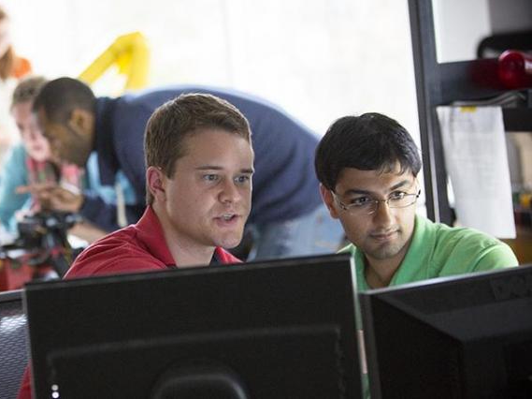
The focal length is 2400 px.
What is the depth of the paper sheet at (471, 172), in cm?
465.5
